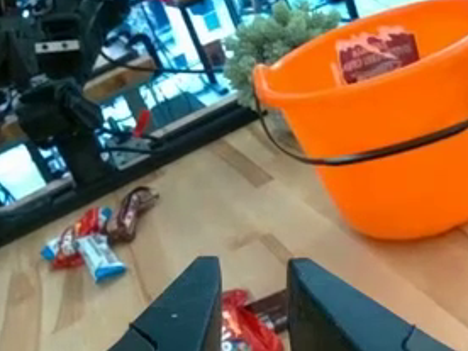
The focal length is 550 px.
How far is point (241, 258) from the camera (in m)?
0.466
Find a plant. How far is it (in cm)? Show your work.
Location: (263, 39)
Opposite edges: (231, 81), (309, 6)
Apparent span = √((309 − 231)² + (81 − 6)²) = 108 px
Physical span ≈ 11.9 cm
Distance = focal length × physical span ÷ apparent span = 550 × 11.9 ÷ 108 = 60.6 cm
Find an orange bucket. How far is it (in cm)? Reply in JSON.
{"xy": [407, 195], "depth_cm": 35.5}
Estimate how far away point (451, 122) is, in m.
0.323
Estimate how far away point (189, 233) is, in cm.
54.8
